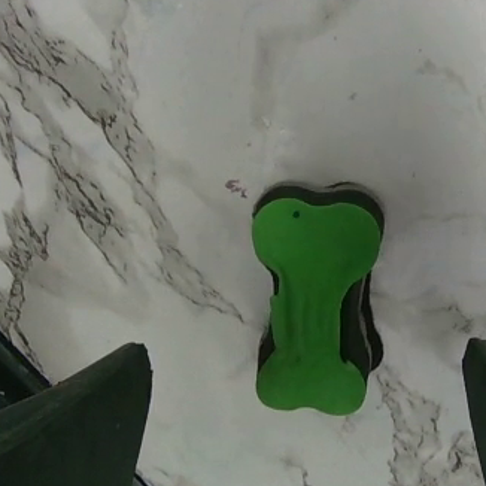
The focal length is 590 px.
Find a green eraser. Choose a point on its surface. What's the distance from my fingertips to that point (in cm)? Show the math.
Where the fingertips would meet: pixel (306, 353), depth ≈ 14.9 cm
Green eraser: pixel (318, 236), depth ≈ 16.3 cm
Forward = object depth − fingertip depth = 16.3 − 14.9 = 1.4 cm
Right of the fingertips ≈ 0.3 cm
Down from the fingertips ≈ -3.1 cm
Distance = √(forward² + right² + down²) = √(1.4² + 0.3² + (-3.1)²) = 3.4 cm
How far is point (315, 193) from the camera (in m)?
0.170
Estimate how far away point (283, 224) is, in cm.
16.3
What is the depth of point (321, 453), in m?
0.227
